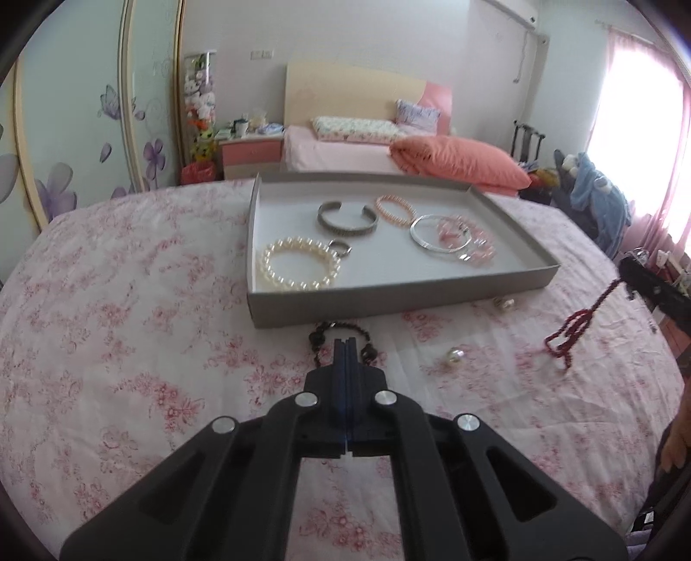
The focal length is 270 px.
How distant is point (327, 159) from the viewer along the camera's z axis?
1327 millimetres

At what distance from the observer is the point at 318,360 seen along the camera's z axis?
0.537 ft

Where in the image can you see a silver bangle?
(441,237)

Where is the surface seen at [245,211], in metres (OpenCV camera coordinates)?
(-0.117, -0.082, 0.290)

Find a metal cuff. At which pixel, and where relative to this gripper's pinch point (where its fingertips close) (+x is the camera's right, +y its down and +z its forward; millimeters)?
(348,218), offset (4, -106, 162)

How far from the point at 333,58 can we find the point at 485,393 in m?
2.299

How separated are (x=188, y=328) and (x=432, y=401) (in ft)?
0.573

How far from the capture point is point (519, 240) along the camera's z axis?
0.293 metres

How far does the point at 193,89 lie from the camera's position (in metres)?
1.273

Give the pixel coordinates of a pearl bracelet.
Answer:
(298, 263)

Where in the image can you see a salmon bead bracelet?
(395,209)

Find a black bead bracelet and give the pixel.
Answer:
(322, 341)

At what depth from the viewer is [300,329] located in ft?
0.594

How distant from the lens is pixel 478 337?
192mm

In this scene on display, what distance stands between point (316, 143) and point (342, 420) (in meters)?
1.738

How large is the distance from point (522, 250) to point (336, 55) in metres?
2.148

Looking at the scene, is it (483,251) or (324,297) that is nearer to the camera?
(324,297)

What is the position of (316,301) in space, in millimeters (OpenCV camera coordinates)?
(-18, 13, 168)

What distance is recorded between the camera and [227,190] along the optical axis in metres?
0.329

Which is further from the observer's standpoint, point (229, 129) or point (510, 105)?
point (510, 105)

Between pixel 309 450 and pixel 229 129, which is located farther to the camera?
pixel 229 129

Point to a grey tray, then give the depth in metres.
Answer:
(402, 291), 0.182 metres

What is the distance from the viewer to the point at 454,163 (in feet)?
3.539
